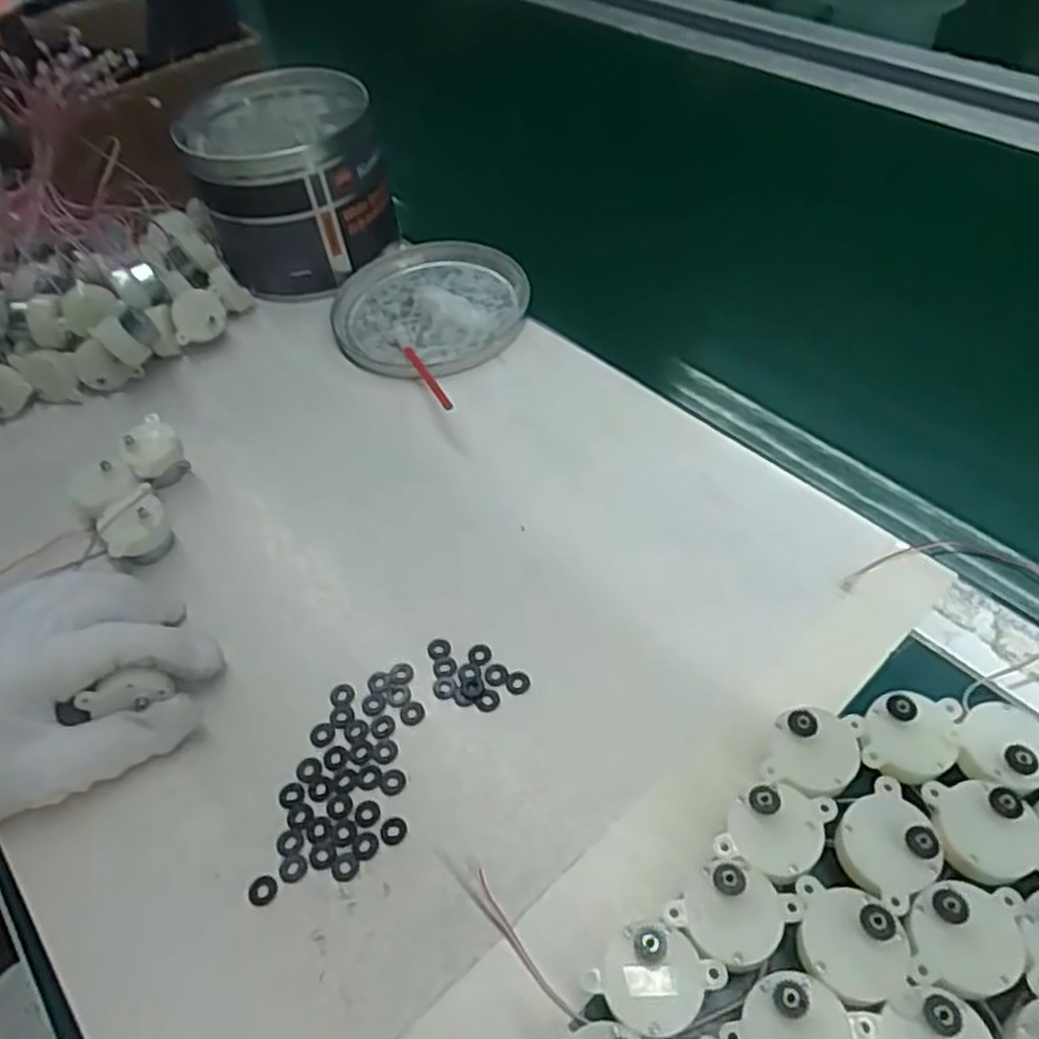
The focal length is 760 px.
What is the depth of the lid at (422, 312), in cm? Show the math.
Edges: (331, 309), (527, 309)
True size ~ 13.2 cm
Size in the image = 527 - 331 = 196 px
Depth = focal length * true size / size in the image = 760 * 13.2 / 196 = 51.2 cm
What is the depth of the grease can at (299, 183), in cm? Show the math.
Edges: (240, 77), (332, 290)
True size ~ 16.3 cm
Size in the image = sqrt((332 - 240)**2 + (290 - 77)**2) = 232 px
Depth = focal length * true size / size in the image = 760 * 16.3 / 232 = 53.4 cm
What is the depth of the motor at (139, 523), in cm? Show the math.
Edges: (118, 500), (156, 561)
True size ~ 3.7 cm
Size in the image = sqrt((156 - 118)**2 + (561 - 500)**2) = 72 px
Depth = focal length * true size / size in the image = 760 * 3.7 / 72 = 39.1 cm
